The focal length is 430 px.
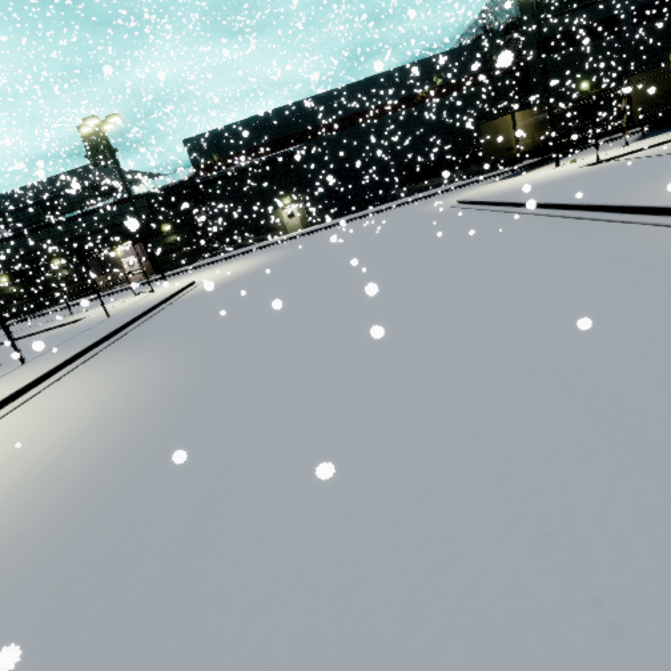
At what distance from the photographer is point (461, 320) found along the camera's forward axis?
690 cm

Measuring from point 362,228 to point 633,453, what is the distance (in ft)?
81.5

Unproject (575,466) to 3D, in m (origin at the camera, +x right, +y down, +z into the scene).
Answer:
(1.83, 0.99, 3.29)

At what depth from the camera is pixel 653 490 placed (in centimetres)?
290

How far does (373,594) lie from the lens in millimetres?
2780

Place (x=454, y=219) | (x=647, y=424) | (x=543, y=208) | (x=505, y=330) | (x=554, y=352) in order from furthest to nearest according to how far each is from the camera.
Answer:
1. (x=454, y=219)
2. (x=543, y=208)
3. (x=505, y=330)
4. (x=554, y=352)
5. (x=647, y=424)

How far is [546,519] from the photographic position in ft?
9.65

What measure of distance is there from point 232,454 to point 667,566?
3954mm

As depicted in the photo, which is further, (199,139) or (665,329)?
(199,139)

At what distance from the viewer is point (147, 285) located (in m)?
35.4

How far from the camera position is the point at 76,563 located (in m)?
3.90

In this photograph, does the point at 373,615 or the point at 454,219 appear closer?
the point at 373,615

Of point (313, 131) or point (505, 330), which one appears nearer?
point (505, 330)

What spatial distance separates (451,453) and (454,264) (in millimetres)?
7600

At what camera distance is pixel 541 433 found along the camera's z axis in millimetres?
3759

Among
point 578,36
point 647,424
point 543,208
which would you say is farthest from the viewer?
point 578,36

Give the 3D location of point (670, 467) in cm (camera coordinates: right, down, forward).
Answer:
(235, 92, 305)

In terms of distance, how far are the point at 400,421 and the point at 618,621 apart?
99.4 inches

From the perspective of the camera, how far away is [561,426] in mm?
3763

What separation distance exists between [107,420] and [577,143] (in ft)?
144

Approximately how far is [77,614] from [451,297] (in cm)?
705

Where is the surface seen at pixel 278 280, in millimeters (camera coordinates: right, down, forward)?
(-2235, -2201, 16706)

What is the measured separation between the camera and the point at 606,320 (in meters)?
5.45
